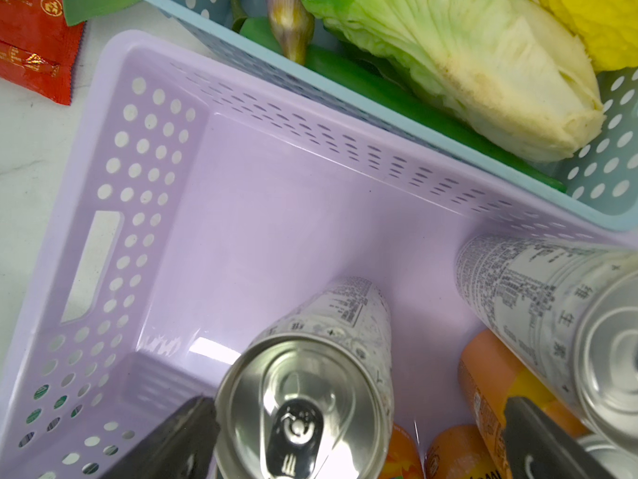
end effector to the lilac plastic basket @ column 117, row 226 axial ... 11.9 centimeters
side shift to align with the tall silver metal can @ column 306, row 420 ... left: 1.7 centimeters
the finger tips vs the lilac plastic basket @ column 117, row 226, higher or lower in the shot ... lower
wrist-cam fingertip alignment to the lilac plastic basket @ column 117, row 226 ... left: 15.8 centimeters / up: 0.2 centimeters
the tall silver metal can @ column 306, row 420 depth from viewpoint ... 9.5 centimeters
